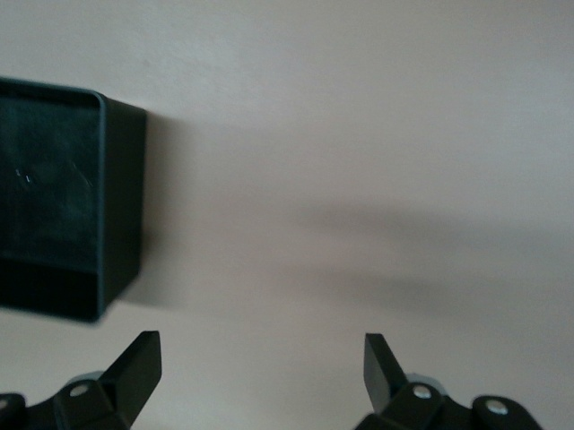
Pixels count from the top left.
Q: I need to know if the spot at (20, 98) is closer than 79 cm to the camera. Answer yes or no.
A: yes
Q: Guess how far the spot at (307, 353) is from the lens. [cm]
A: Roughly 46.0 cm from the viewpoint.
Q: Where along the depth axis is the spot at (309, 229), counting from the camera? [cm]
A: Estimated at 42.5 cm.
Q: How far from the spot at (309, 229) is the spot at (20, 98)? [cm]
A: It comes to 38.5 cm.
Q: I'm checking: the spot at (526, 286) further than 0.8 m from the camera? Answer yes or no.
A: no
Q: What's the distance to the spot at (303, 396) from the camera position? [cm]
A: 47.5 cm or so.
